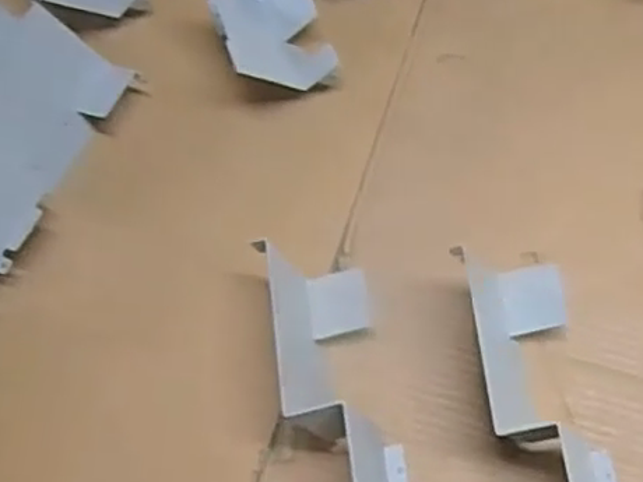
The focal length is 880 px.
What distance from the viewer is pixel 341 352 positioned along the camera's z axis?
0.59m

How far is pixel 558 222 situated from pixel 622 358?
100mm

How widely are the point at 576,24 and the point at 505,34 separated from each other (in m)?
0.06

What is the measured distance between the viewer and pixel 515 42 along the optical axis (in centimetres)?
65.2

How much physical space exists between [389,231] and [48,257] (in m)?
0.24

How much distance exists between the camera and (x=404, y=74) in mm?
656

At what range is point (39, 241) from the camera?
64.0 centimetres

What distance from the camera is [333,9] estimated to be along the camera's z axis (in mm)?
687

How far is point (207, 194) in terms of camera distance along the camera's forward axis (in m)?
0.65

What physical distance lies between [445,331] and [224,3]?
27.7cm

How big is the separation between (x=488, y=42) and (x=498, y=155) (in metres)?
0.10

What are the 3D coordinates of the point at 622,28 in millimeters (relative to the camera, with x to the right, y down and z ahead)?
(231, -162, 641)

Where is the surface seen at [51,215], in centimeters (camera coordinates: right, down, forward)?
(-18.7, -2.0, 64.1)

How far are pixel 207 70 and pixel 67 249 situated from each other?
6.64 inches

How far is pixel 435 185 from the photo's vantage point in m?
0.62

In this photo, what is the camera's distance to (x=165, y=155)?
66.4 centimetres

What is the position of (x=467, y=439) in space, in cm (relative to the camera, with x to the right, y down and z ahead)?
(9.4, 12.5, 56.8)

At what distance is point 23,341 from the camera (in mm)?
637
